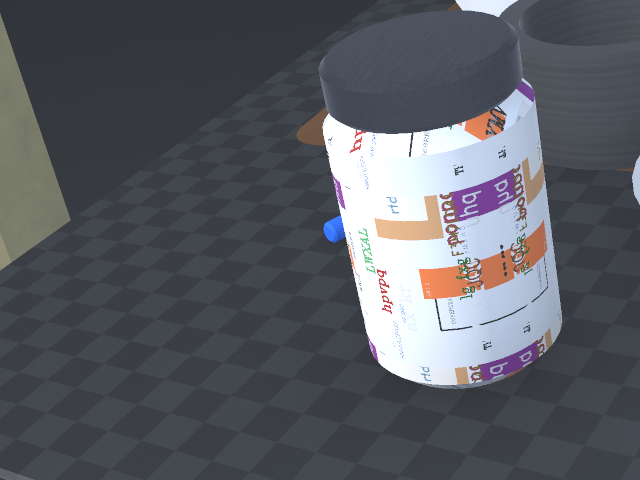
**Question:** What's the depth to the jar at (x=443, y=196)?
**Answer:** Somewhere near 32.6 cm.

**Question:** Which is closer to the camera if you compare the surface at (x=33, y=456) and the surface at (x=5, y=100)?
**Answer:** Should be the surface at (x=33, y=456).

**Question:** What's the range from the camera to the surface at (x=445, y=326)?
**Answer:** About 34.7 cm from the camera.

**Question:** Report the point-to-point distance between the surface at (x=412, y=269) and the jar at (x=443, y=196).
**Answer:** 2.6 cm or so.

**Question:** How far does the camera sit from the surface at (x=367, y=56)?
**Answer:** About 33.7 cm from the camera.

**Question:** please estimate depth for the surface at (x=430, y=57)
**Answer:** Maybe 32.7 cm.

